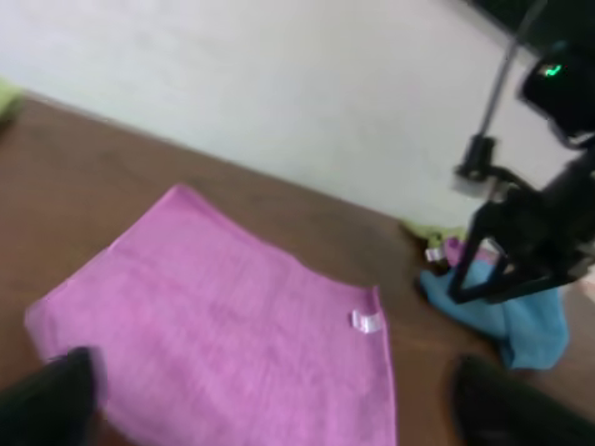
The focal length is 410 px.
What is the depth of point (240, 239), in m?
0.51
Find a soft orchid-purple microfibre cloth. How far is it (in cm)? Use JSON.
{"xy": [244, 367], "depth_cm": 34.6}
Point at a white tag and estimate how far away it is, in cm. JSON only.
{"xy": [365, 324], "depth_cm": 48.6}
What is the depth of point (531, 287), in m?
0.35
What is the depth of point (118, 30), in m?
0.54
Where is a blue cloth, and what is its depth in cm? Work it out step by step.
Location: (524, 322)
Edge pixels: (443, 312), (568, 334)
Size in the image = √((568 - 443)² + (334 - 312)²) = 127 px
Actual size ≈ 19.2 cm
Depth = focal length · actual size / size in the image = 410 · 19.2 / 127 = 62.0 cm
